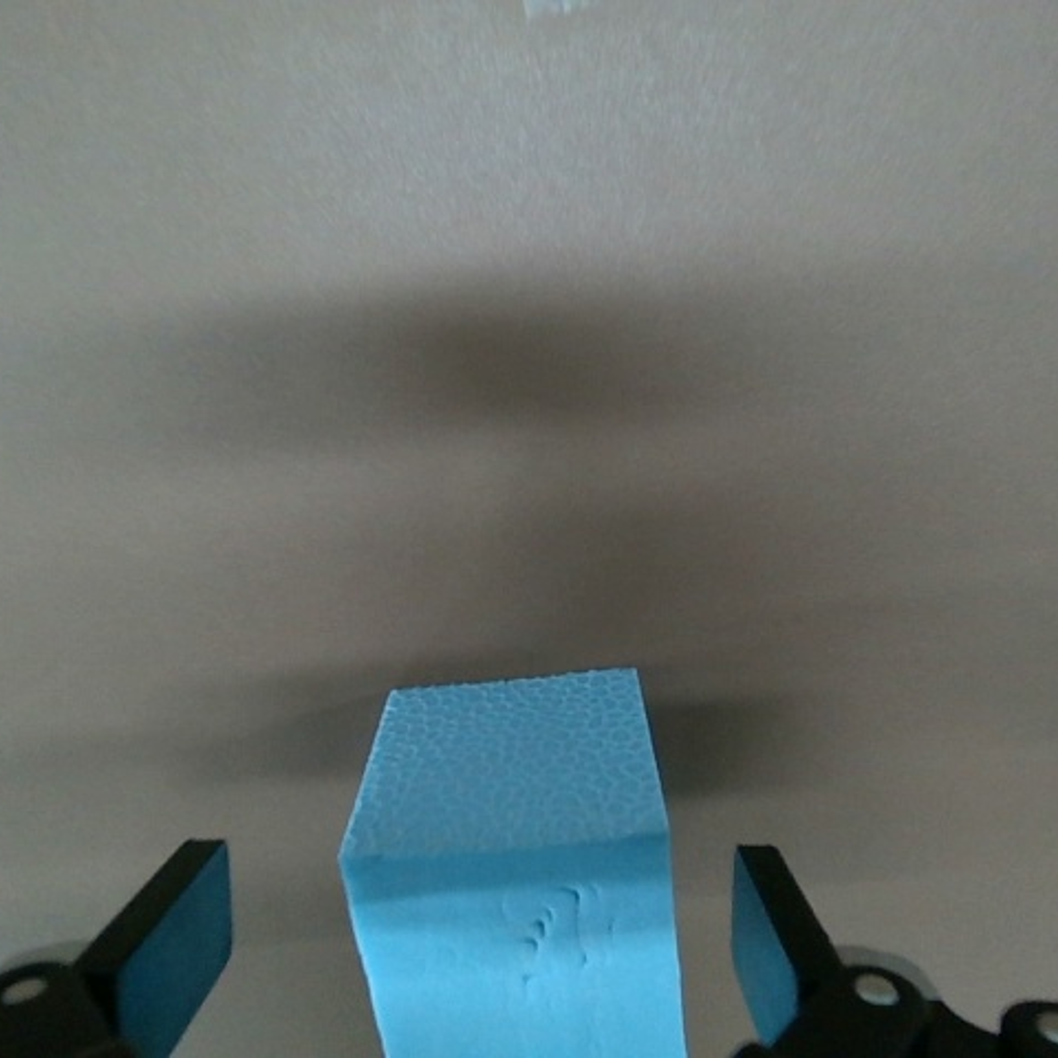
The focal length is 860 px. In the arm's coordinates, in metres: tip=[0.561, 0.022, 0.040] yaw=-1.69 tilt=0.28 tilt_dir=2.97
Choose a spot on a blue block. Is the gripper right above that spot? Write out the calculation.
Blue block: pixel (512, 860)
Going straight down, the gripper lands at: (484, 861)
Offset right in the picture ≈ 0.007 m
Offset up in the picture ≈ 0.020 m
Picture right, in the arm's axes = (cos(yaw), sin(yaw)) = (cos(-1.69), sin(-1.69)) = (-0.119, -0.993)
Picture up, in the arm's axes = (-sin(yaw), cos(yaw)) = (0.993, -0.119)
Move = offset right × picture right + offset up × picture up = 0.007 × (-0.119, -0.993) + 0.020 × (0.993, -0.119) = (0.019, -0.009) m
Goal = tip + move = (0.561, 0.022) + (0.019, -0.009) = (0.580, 0.013) m
Length of the move = √(0.019² + (-0.009)²) = 0.021 m
Lined up (within 0.02 m)? 0.021 ≥ 0.02, so no
